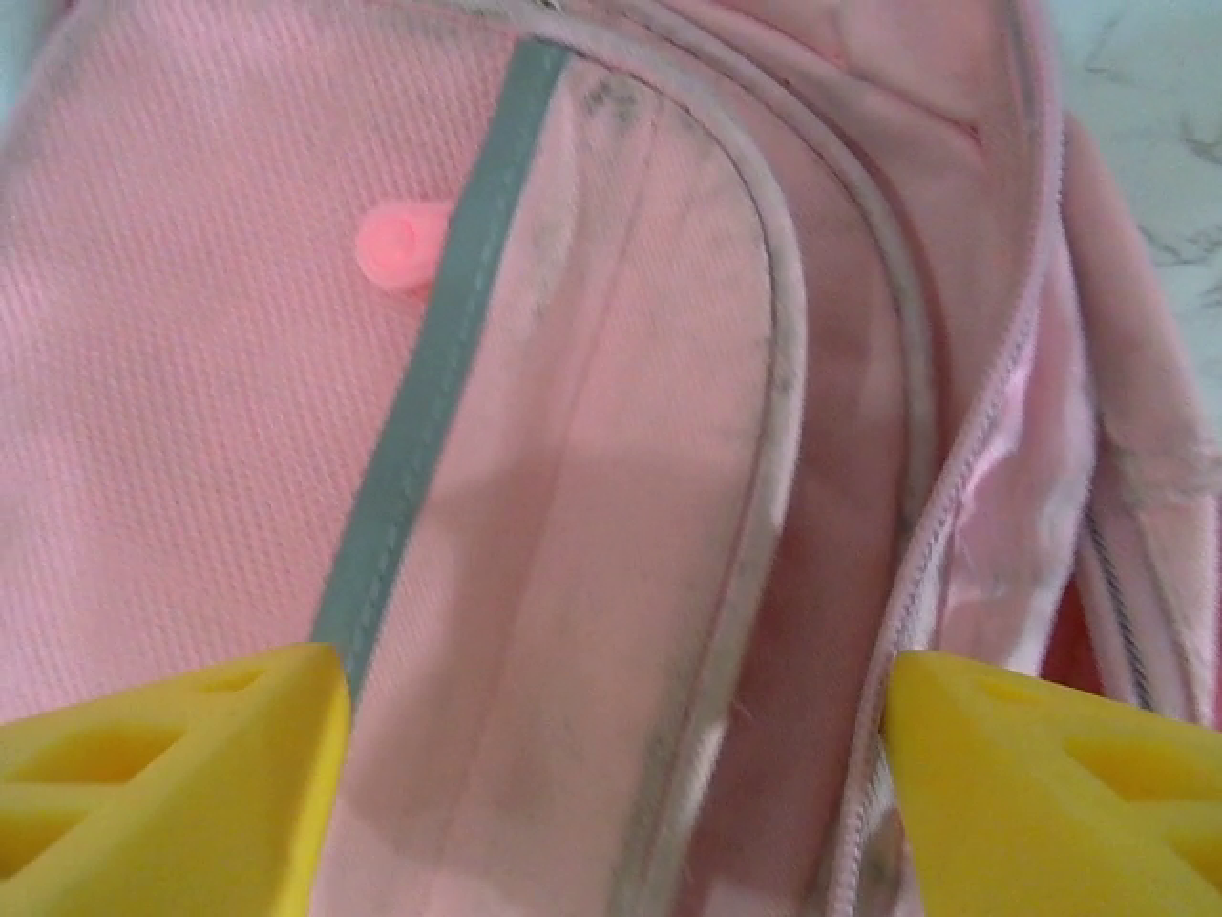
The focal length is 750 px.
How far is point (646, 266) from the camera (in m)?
0.11
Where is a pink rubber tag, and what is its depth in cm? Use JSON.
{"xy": [401, 237], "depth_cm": 11.8}
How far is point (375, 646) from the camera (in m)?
0.11
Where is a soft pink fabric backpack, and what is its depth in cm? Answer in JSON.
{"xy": [778, 381], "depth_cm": 9.7}
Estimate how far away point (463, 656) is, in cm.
11.1
